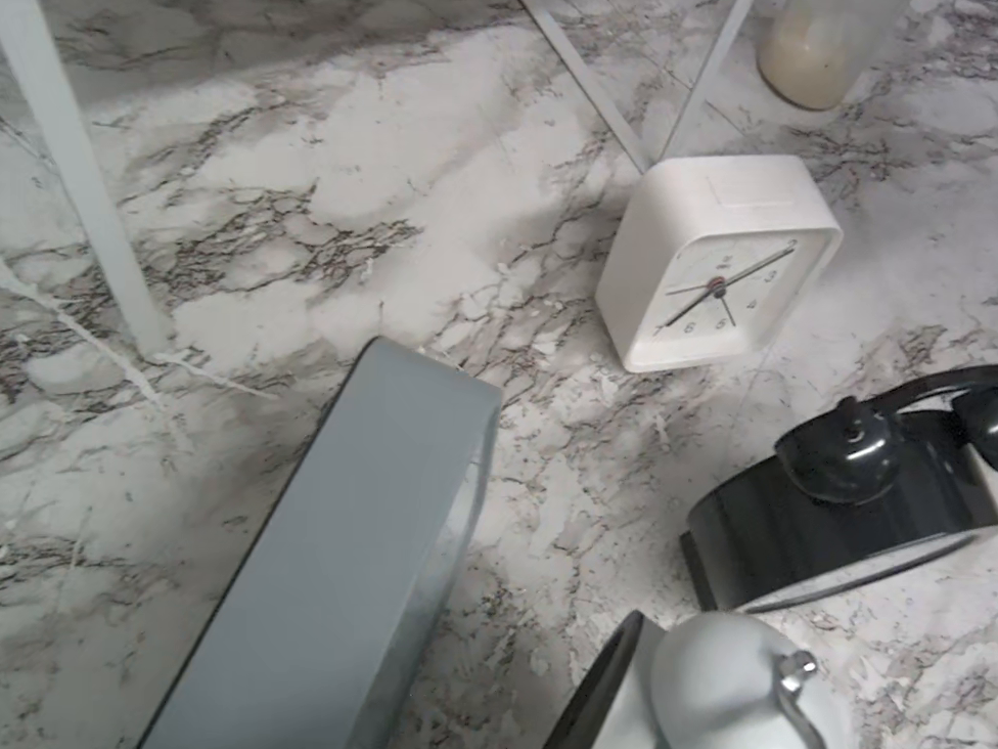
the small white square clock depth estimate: 26.9 centimeters
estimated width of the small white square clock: 10.1 centimeters
